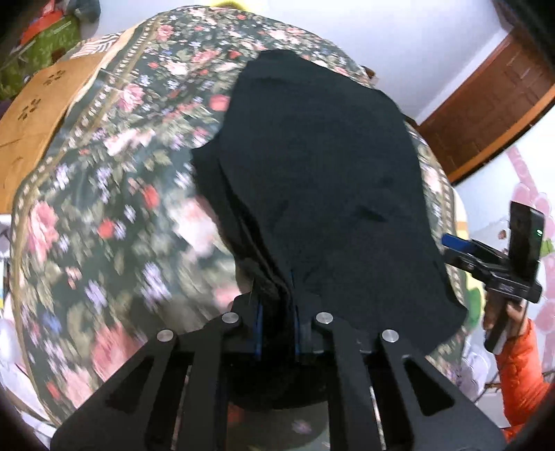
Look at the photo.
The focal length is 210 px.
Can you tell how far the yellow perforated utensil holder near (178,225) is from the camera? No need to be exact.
I don't see any yellow perforated utensil holder in this image.
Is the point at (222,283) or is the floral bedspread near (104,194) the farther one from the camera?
The floral bedspread near (104,194).
